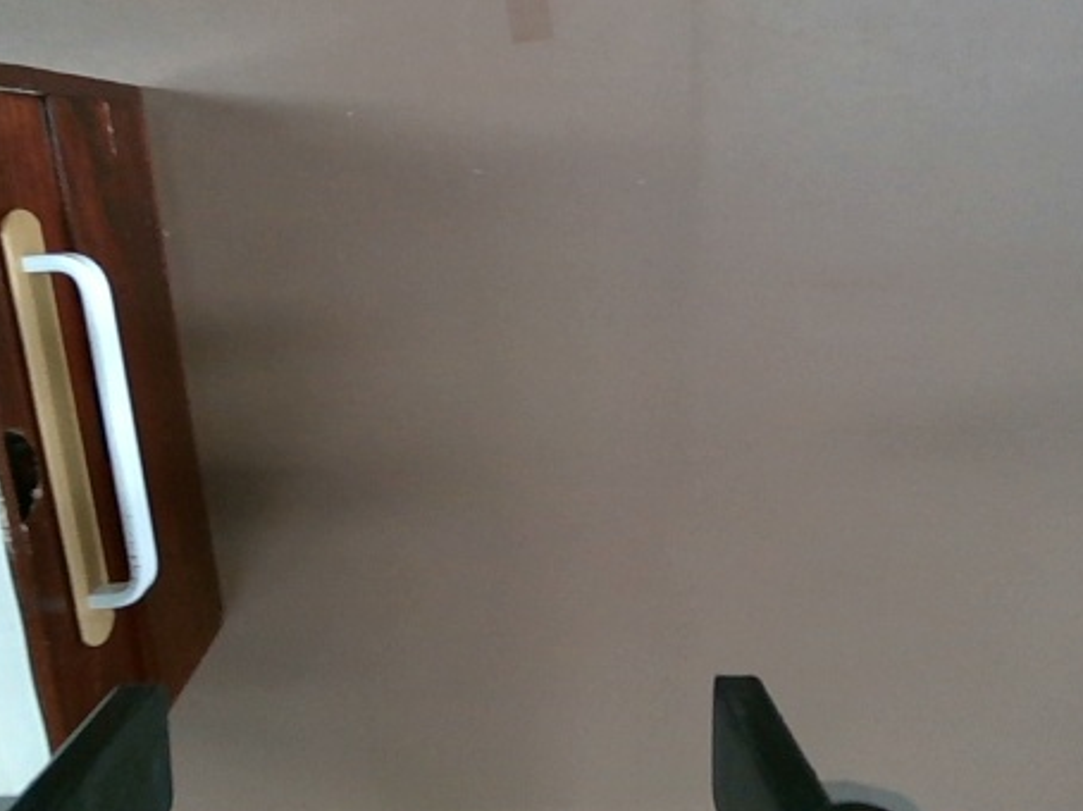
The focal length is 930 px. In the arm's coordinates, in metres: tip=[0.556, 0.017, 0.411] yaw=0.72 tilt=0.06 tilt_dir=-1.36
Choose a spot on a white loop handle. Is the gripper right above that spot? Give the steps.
White loop handle: at (75, 268)
Where the gripper would land: (498, 294)
Error right in the picture: about -0.182 m
Error up in the picture: about 0.036 m
Picture right, in the arm's axes = (cos(yaw), sin(yaw)) = (cos(0.72), sin(0.72)) = (0.752, 0.659)
Picture up, in the arm's axes = (-sin(yaw), cos(yaw)) = (-0.659, 0.752)
Move = error right * picture right + error up * picture up = -0.182 * (0.752, 0.659) + 0.036 * (-0.659, 0.752) = (-0.161, -0.093) m
Goal = tip + move = (0.556, 0.017) + (-0.161, -0.093) = (0.395, -0.076) m
Length of the move = sqrt((-0.161)^2 + (-0.093)^2) = 0.186 m
Lined up (within 0.02 m)? 0.186 >= 0.02, so no
